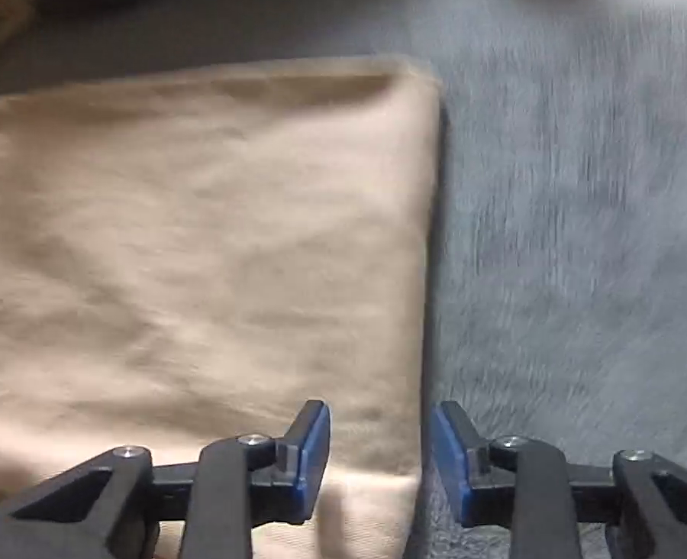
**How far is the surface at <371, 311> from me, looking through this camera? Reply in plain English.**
About 7.8 inches from the camera.

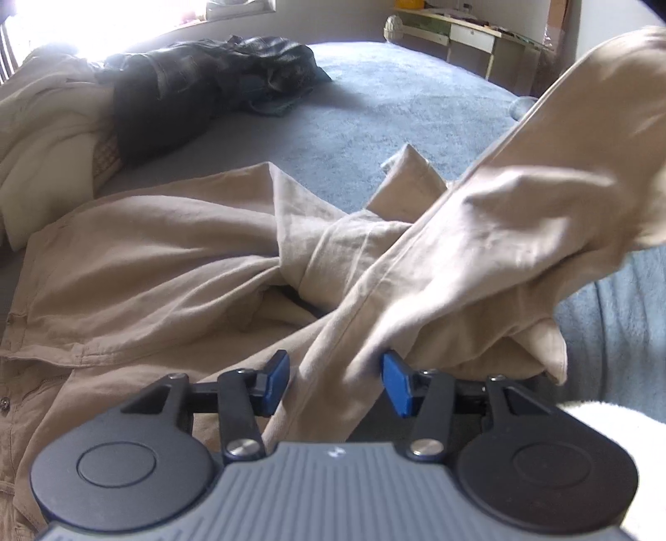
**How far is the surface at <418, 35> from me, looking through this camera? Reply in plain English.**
About 47.2 inches from the camera.

